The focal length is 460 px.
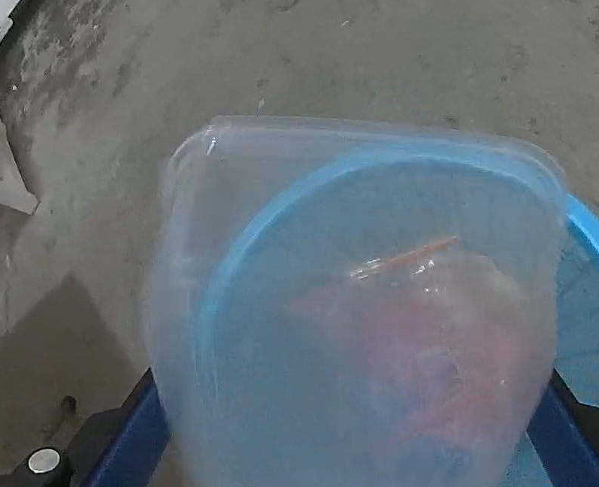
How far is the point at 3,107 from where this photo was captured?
3.267 ft

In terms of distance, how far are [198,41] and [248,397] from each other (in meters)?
0.70

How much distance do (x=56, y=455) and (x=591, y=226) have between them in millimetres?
216

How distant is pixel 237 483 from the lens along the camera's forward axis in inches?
3.57

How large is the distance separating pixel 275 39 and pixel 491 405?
2.003 ft

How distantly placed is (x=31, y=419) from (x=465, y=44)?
2.826 feet

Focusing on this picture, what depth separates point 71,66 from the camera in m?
0.86

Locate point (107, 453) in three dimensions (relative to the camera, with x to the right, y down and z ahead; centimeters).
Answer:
(-3.7, 3.9, 7.5)

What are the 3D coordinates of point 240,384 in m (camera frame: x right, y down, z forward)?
(-0.013, 0.030, 0.094)

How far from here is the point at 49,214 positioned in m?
0.75

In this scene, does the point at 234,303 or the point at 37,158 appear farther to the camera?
the point at 37,158

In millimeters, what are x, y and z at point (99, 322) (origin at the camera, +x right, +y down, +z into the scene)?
(-292, 112, 622)

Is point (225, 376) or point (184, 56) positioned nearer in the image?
point (225, 376)

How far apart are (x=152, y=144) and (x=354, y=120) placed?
0.32 metres

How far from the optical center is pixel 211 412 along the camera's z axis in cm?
9.3

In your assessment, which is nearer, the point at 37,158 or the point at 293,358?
the point at 293,358

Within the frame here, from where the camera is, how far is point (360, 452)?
0.09 meters

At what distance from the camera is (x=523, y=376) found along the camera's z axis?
0.09 m

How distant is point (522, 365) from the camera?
0.280 ft

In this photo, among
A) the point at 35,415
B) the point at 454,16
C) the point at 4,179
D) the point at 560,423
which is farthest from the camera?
the point at 4,179

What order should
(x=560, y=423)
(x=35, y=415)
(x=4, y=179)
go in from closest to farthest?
(x=560, y=423) → (x=35, y=415) → (x=4, y=179)

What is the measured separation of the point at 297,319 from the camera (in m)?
0.10
